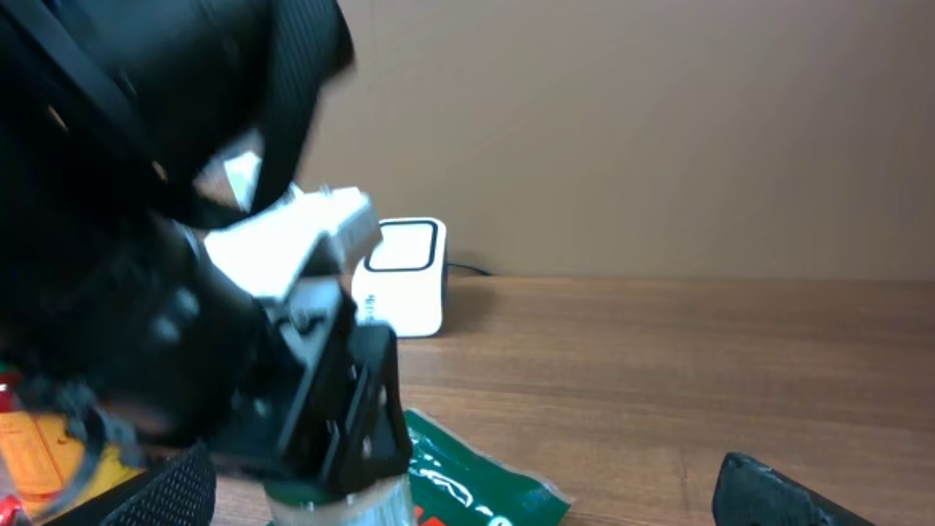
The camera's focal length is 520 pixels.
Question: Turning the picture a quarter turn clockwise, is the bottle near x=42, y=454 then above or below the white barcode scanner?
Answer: above

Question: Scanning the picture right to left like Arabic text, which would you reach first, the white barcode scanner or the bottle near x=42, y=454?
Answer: the white barcode scanner

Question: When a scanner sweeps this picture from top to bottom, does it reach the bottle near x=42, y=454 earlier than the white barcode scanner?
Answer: no

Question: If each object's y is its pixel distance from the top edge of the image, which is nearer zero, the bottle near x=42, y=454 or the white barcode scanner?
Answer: the white barcode scanner

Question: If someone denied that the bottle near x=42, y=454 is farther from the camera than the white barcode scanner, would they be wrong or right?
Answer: right

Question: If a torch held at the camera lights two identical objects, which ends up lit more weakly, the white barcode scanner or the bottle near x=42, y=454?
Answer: the white barcode scanner

